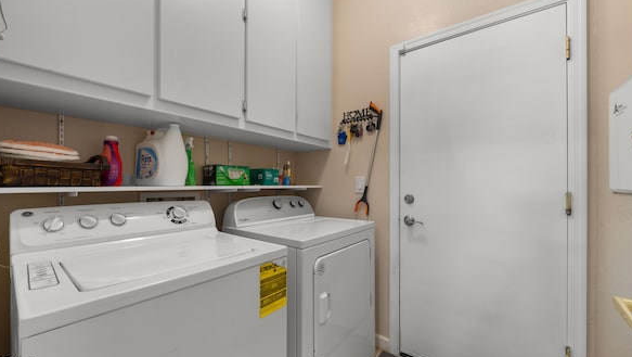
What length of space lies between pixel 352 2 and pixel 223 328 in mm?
2471

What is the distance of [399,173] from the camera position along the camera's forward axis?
2022mm

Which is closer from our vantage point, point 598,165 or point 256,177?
point 598,165

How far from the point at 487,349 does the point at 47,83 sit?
253cm

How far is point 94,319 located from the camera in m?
0.68

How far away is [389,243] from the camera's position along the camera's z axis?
2.04 metres

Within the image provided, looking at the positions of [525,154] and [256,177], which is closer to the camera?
[525,154]

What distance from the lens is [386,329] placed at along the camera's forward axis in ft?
6.71

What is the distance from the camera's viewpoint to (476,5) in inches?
69.7

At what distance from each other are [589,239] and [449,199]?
69cm

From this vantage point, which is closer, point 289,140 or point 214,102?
point 214,102

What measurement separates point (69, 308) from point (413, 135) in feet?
6.36

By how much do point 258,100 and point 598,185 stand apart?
6.17 feet

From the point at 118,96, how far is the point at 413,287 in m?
2.04

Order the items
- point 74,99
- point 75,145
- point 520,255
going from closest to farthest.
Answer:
point 74,99 → point 75,145 → point 520,255

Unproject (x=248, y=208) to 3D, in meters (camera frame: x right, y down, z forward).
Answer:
(-0.46, 0.21, 1.84)

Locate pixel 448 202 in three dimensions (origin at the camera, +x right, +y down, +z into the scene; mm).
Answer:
(878, 161, 1812)

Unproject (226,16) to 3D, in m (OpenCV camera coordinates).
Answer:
(-0.48, -0.87, 1.48)

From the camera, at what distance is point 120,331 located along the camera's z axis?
72 centimetres

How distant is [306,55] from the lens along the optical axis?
205cm

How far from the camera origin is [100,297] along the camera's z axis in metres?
0.69

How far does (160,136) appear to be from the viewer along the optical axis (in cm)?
147

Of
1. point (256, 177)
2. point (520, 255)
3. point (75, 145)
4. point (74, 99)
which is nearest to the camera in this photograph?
point (74, 99)
